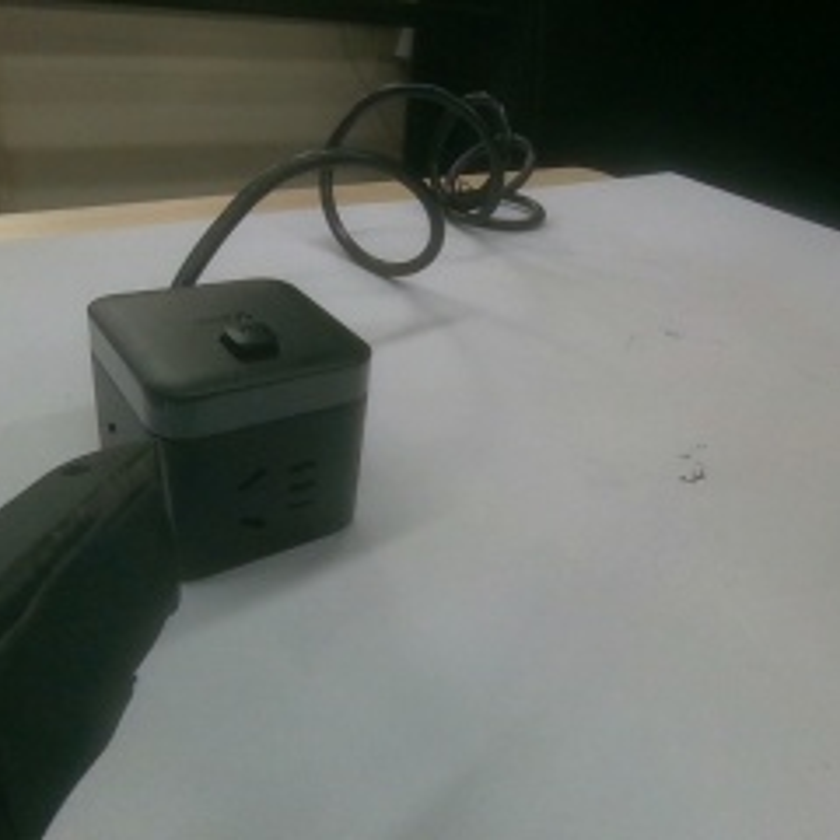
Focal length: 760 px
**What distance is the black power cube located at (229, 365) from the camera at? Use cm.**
The black power cube located at (229, 365) is at a depth of 18.1 cm.

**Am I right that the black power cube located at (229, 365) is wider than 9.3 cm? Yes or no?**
no

